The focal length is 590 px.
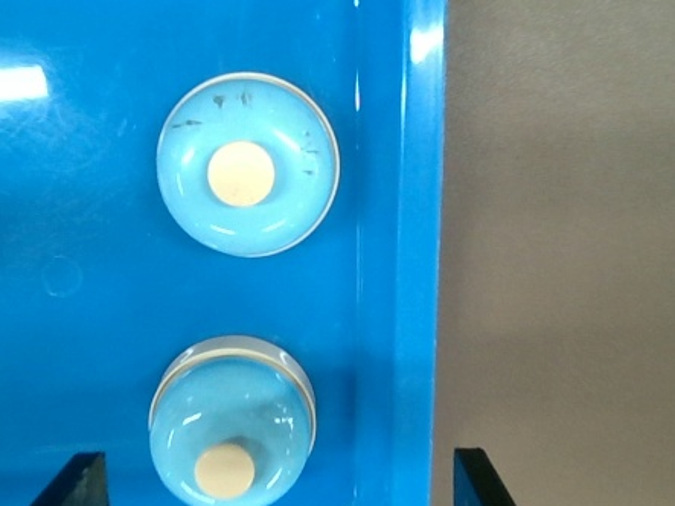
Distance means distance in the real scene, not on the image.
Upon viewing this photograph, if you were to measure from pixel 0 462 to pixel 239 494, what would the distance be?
0.366ft

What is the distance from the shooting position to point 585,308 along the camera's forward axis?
240 millimetres

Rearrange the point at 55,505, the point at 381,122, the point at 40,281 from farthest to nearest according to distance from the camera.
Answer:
the point at 40,281
the point at 381,122
the point at 55,505

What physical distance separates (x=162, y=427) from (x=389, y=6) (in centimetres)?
16.1

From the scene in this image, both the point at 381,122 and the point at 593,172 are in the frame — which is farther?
the point at 593,172

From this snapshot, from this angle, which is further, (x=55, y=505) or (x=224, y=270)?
(x=224, y=270)

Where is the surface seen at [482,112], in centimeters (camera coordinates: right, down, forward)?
(5.4, -5.3, 22.1)

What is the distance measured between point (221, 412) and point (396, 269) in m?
0.08

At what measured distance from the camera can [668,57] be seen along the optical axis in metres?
0.22

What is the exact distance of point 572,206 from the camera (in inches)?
9.09

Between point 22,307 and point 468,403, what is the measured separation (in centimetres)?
18.1

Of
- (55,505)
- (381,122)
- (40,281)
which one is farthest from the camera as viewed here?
(40,281)

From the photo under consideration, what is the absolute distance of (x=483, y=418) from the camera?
0.25 meters

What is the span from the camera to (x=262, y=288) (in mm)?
227

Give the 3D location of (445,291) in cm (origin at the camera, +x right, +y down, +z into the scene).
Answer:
(4.2, 1.5, 23.4)

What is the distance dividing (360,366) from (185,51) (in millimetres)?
135

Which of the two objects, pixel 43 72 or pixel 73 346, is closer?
pixel 43 72

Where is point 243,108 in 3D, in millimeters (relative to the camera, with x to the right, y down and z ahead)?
(-29, -44, 179)

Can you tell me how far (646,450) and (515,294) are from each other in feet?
0.31

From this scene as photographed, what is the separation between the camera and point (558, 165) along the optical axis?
22.7 cm

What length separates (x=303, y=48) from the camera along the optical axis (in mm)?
209

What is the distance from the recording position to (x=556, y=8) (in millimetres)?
215

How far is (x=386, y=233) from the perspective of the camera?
0.20 metres
